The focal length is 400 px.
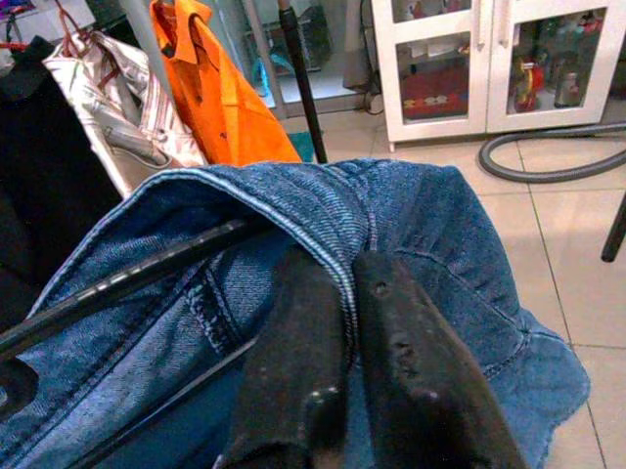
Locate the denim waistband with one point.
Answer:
[293, 199]

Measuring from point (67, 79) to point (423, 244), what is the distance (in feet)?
1.759

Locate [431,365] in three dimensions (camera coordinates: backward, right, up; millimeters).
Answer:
(-60, 18, -20)

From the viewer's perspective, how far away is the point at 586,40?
1093 mm

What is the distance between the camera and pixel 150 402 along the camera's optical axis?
0.138 m

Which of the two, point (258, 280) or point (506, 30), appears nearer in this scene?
point (258, 280)

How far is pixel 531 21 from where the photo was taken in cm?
109.7

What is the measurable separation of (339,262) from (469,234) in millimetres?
90

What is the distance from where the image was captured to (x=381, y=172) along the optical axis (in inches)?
5.03

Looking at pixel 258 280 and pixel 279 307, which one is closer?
pixel 279 307

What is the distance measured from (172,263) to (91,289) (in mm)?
23

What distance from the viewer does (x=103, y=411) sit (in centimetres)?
13.4

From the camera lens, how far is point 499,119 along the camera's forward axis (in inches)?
50.23

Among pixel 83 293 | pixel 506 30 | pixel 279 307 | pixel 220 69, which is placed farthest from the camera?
pixel 506 30

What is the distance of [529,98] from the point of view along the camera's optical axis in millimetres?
1228

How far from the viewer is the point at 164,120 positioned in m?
0.699

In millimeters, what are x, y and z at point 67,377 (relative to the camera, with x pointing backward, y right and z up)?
(-129, -79, -48)

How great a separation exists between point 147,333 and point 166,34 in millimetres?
693
